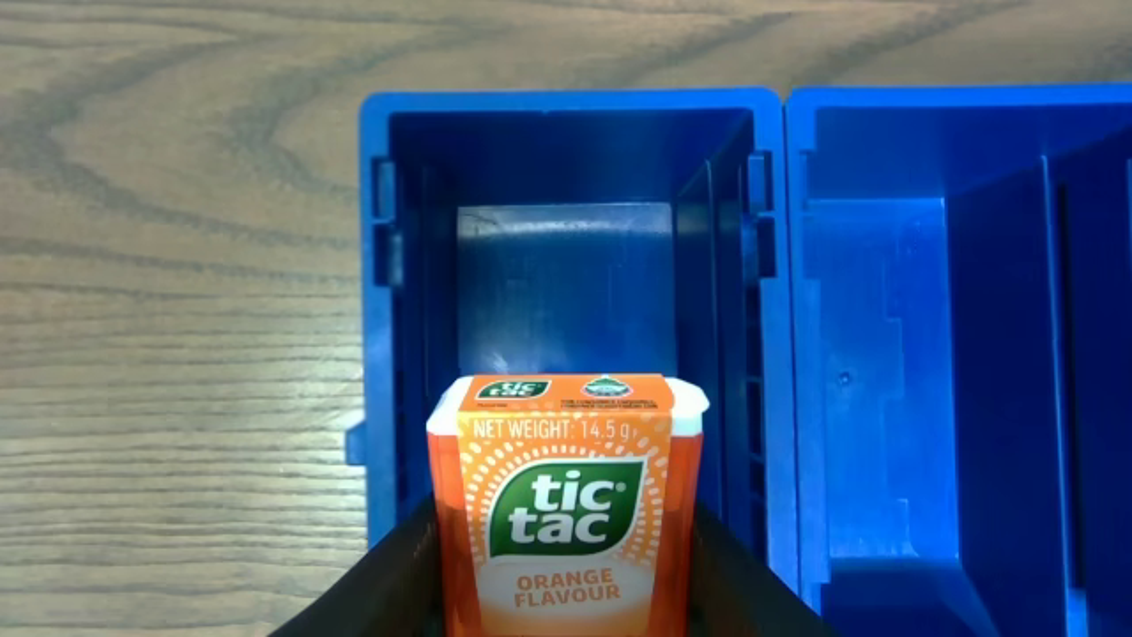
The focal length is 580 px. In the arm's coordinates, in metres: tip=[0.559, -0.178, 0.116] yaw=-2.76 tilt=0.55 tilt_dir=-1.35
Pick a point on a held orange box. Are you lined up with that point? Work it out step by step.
Held orange box: pixel (570, 515)
Going straight down, the gripper lands at: (555, 532)
Offset right in the picture ≈ 0.000 m
Offset up in the picture ≈ 0.009 m
Picture right, in the arm's axes = (cos(yaw), sin(yaw)) = (cos(-2.76), sin(-2.76)) = (-0.928, -0.372)
Picture up, in the arm's axes = (-sin(yaw), cos(yaw)) = (0.372, -0.928)
Move = offset right · picture right + offset up · picture up = 0.000 · (-0.928, -0.372) + 0.009 · (0.372, -0.928) = (0.003, -0.008) m
New position = tip + move = (0.559, -0.178) + (0.003, -0.008) = (0.562, -0.186) m
Length of the move = √(0.003² + (-0.008)²) = 0.009 m
Lined up (within 0.02 m)? 0.009 < 0.02, so yes
